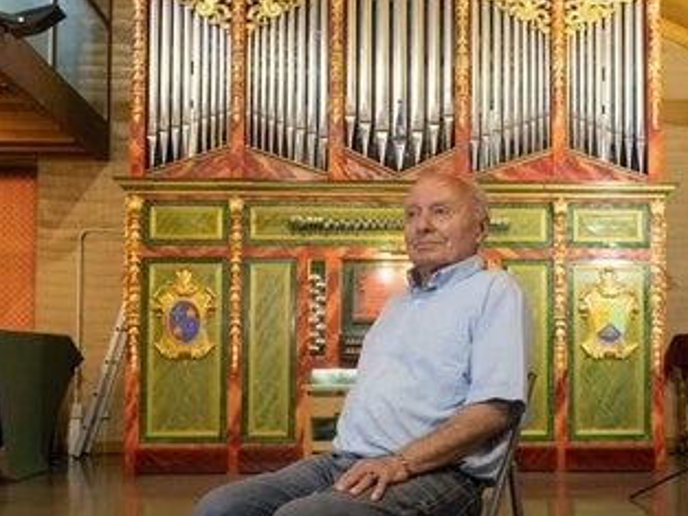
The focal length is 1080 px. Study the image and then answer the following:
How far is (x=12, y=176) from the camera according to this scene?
8904 mm

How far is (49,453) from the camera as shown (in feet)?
25.1

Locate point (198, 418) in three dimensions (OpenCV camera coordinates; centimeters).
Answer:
(-96, 107, 714)

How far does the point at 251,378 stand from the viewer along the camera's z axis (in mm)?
7155

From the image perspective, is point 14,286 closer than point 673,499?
No

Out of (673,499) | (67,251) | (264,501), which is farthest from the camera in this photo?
(67,251)

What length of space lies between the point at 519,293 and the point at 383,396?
33 cm

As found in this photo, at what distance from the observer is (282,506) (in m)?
1.91

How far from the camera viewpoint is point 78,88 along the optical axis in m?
8.40

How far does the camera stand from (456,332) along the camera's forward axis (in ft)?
6.73

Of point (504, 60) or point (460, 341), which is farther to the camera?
point (504, 60)

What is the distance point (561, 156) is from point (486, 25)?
1.05m

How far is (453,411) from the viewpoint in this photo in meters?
2.04

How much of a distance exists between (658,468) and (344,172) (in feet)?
9.51

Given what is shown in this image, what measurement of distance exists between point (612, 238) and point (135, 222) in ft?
10.5

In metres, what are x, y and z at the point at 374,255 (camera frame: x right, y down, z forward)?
(0.21, -0.01, 7.21)

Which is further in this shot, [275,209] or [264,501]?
[275,209]

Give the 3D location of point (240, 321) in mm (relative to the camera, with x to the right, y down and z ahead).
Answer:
(-686, 427, 7170)

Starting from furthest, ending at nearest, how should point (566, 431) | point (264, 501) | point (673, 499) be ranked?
point (566, 431) > point (673, 499) > point (264, 501)

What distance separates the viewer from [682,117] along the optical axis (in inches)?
353

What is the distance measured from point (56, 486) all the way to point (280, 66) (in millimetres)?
3135

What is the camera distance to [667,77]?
9091mm

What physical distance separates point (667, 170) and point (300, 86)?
11.1 feet
